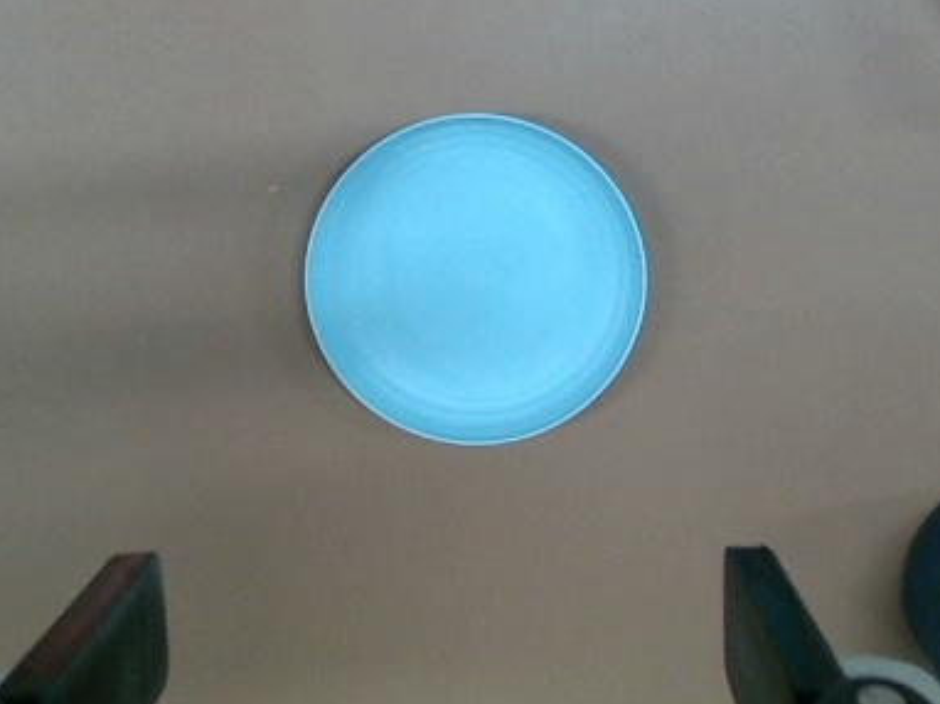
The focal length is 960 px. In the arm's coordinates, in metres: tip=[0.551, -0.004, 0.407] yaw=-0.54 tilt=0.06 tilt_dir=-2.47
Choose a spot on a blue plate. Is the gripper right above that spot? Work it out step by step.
Blue plate: pixel (473, 247)
Spot straight below the gripper: (500, 193)
Offset right in the image ≈ -0.017 m
Offset up in the image ≈ -0.034 m
Image right, in the arm's axes = (cos(yaw), sin(yaw)) = (cos(-0.54), sin(-0.54)) = (0.858, -0.514)
Image up, in the arm's axes = (-sin(yaw), cos(yaw)) = (0.514, 0.858)
Move = offset right * image right + offset up * image up = -0.017 * (0.858, -0.514) + (-0.034) * (0.514, 0.858) = (-0.032, -0.020) m
New position = tip + move = (0.551, -0.004) + (-0.032, -0.020) = (0.519, -0.024) m
Distance to move = sqrt((-0.032)^2 + (-0.020)^2) = 0.038 m
Lined up (within 0.02 m)? 0.038 >= 0.02, so no
